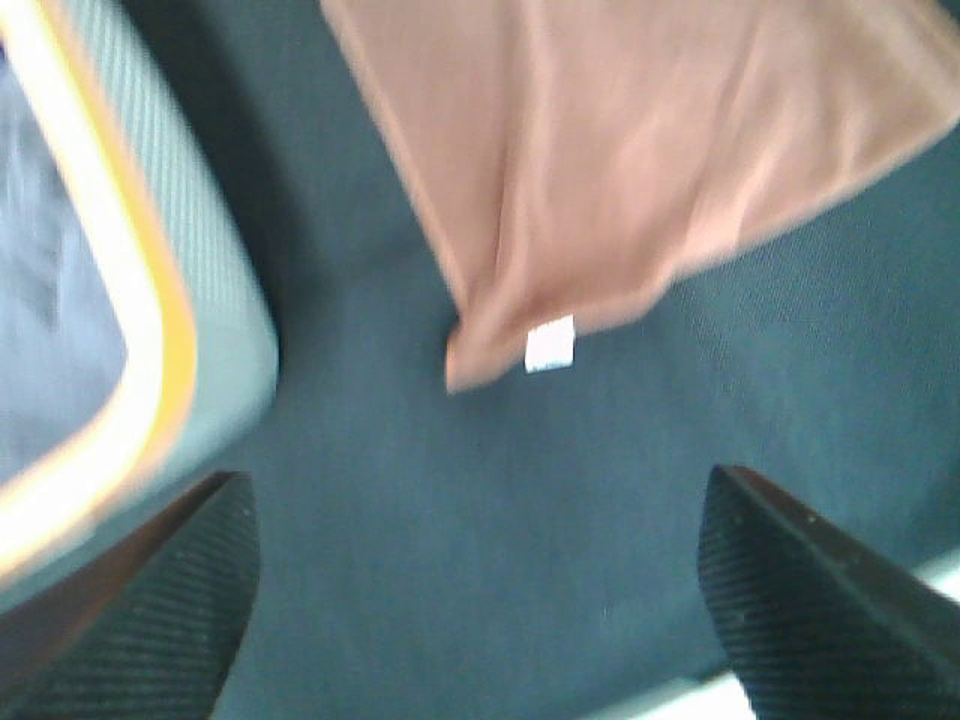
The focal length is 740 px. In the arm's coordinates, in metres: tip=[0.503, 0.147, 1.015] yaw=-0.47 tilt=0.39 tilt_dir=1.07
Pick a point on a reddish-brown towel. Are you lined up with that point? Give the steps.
Reddish-brown towel: pixel (591, 150)
Spot straight below the gripper: (458, 397)
Offset right in the picture ≈ 0.071 m
Offset up in the picture ≈ 0.138 m
Picture right, in the arm's axes = (cos(yaw), sin(yaw)) = (cos(-0.47), sin(-0.47)) = (0.892, -0.453)
Picture up, in the arm's axes = (-sin(yaw), cos(yaw)) = (0.453, 0.892)
Move = offset right · picture right + offset up · picture up = 0.071 · (0.892, -0.453) + 0.138 · (0.453, 0.892) = (0.126, 0.091) m
Goal = tip + move = (0.503, 0.147) + (0.126, 0.091) = (0.629, 0.238) m
Length of the move = √(0.126² + 0.091²) = 0.155 m
Lined up (within 0.02 m)? 0.155 ≥ 0.02, so no
